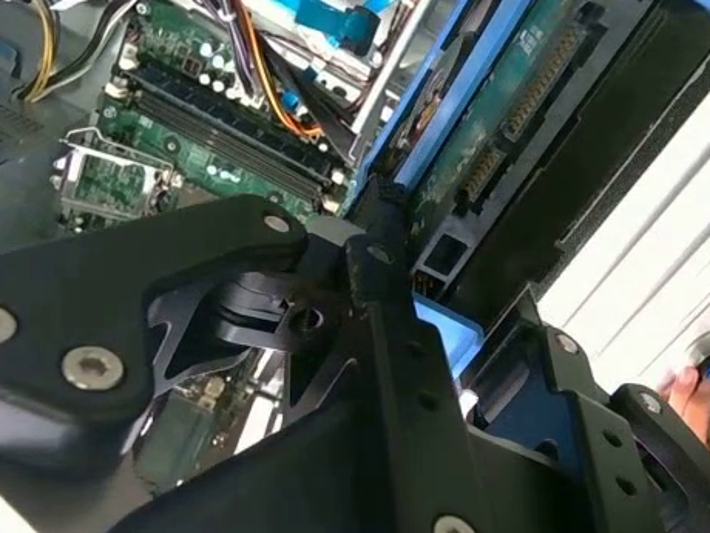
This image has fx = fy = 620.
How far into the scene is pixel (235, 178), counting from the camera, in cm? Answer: 42.1 centimeters
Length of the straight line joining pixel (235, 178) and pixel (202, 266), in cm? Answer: 34.0 centimeters
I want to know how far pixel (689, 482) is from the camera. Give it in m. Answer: 0.098 meters
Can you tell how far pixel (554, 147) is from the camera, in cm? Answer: 11.4 centimeters
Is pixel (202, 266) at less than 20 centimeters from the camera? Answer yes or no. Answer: Yes
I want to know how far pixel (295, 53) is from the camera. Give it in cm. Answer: 33.5 centimeters
